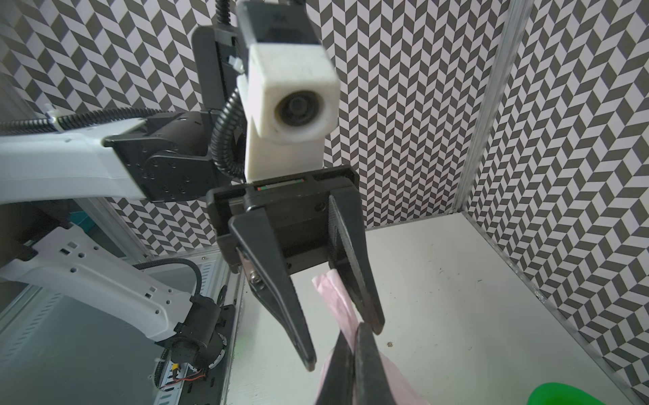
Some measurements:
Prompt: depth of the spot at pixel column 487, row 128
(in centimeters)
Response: 62.5cm

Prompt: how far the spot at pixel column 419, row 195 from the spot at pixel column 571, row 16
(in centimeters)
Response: 47.3cm

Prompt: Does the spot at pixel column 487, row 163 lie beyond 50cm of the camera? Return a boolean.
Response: true

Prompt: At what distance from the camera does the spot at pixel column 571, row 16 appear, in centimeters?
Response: 41.3cm

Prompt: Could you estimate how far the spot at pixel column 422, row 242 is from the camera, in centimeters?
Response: 68.6cm

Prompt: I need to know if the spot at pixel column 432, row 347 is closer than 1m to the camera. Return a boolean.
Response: true

